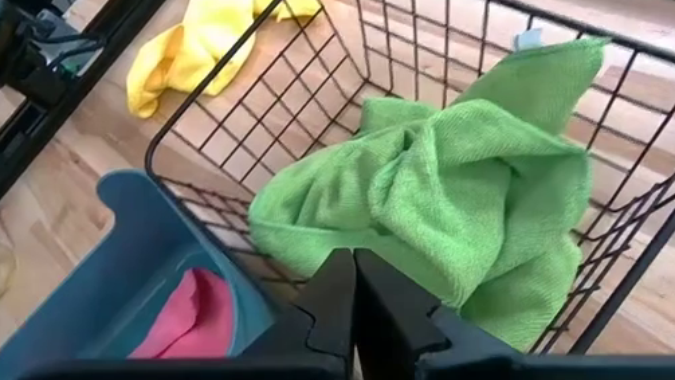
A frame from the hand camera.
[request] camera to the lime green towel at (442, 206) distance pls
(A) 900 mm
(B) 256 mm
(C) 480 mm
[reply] B
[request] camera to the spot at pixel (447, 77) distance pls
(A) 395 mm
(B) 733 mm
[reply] A
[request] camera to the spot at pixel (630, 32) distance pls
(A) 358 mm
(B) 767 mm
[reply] A
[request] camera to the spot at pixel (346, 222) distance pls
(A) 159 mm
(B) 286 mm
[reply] B
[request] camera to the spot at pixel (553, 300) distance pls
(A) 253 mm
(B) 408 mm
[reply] A
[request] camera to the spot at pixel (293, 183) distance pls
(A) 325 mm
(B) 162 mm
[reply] A
